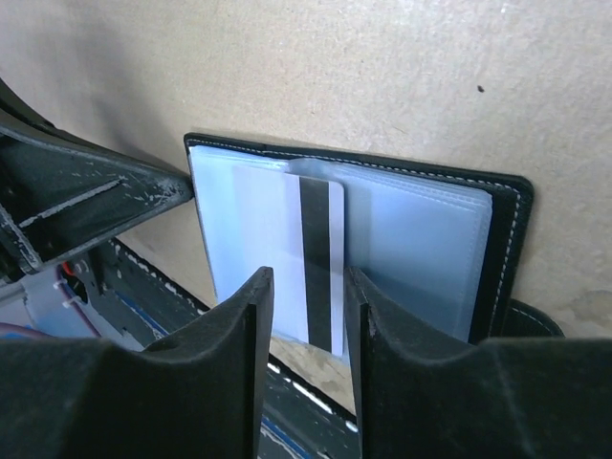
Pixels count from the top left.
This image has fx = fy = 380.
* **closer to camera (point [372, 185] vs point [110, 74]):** point [372, 185]
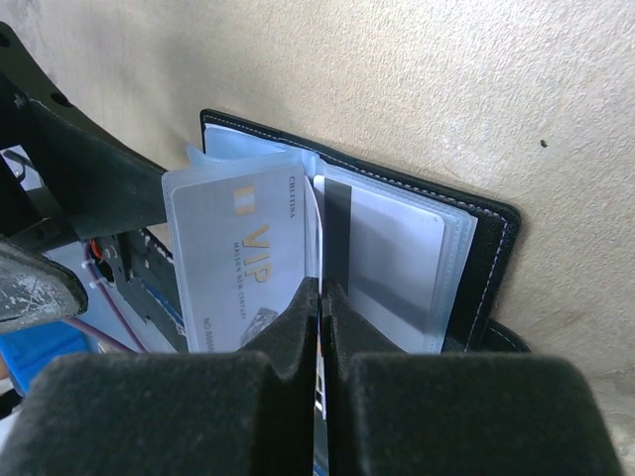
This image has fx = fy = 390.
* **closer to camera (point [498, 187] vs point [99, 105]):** point [498, 187]
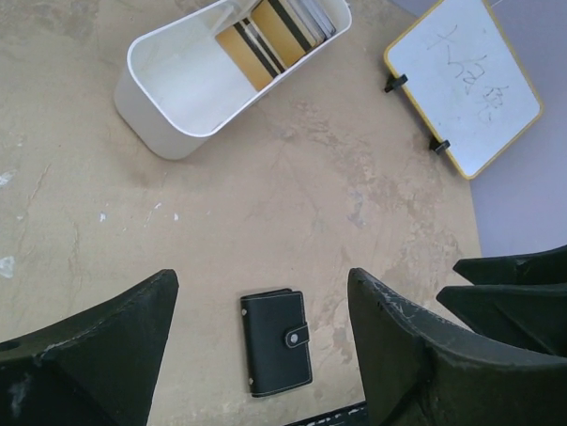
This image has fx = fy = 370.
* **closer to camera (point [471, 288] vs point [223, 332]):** point [471, 288]
